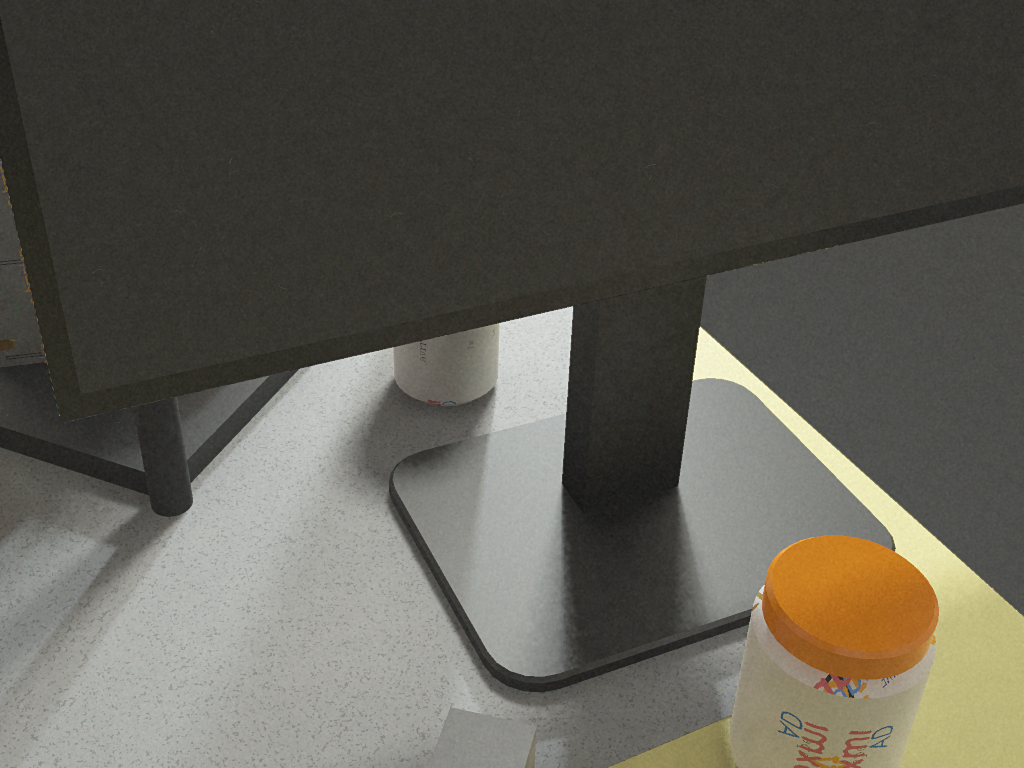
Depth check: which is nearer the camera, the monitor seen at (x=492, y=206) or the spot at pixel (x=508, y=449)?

monitor seen at (x=492, y=206)

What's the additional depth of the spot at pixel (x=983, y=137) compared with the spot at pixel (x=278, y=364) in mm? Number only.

95

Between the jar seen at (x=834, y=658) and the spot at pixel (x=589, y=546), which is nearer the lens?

jar seen at (x=834, y=658)

